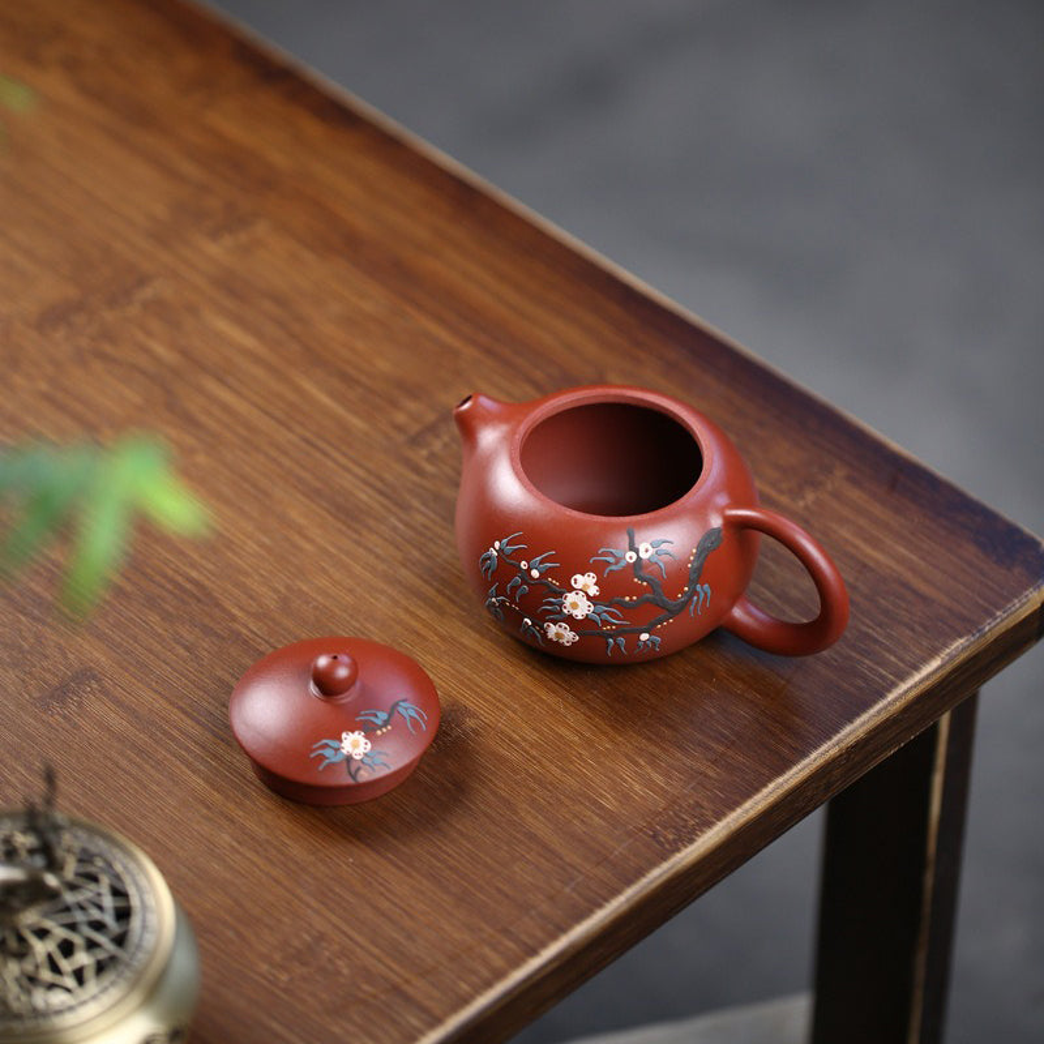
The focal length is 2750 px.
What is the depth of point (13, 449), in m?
0.954
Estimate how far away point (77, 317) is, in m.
1.013
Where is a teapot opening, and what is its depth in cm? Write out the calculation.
Position in the image: (611, 458)
Edge pixels: (520, 454), (702, 462)
Size in pixels = sqrt((702 - 520)**2 + (462 - 454)**2) = 182 px
Physical size ~ 6.0 cm
Depth = focal length * physical size / size in pixels = 2750 * 6.0 / 182 = 90.7 cm
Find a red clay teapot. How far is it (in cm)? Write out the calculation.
Position in the image: (623, 530)
Edge pixels: (462, 467), (846, 620)
Size in pixels = sqrt((846 - 462)**2 + (620 - 467)**2) = 413 px
Physical size ~ 12.9 cm
Depth = focal length * physical size / size in pixels = 2750 * 12.9 / 413 = 85.9 cm
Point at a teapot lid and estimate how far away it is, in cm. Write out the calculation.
Position in the image: (333, 718)
Edge pixels: (231, 723), (440, 713)
Size in pixels = sqrt((440 - 231)**2 + (723 - 713)**2) = 209 px
Physical size ~ 6.3 cm
Depth = focal length * physical size / size in pixels = 2750 * 6.3 / 209 = 82.9 cm
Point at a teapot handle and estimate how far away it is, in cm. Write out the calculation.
Position in the image: (821, 577)
Edge pixels: (769, 510), (805, 655)
Size in pixels = sqrt((805 - 769)**2 + (655 - 510)**2) = 149 px
Physical size ~ 4.7 cm
Depth = focal length * physical size / size in pixels = 2750 * 4.7 / 149 = 86.7 cm
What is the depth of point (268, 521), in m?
0.937
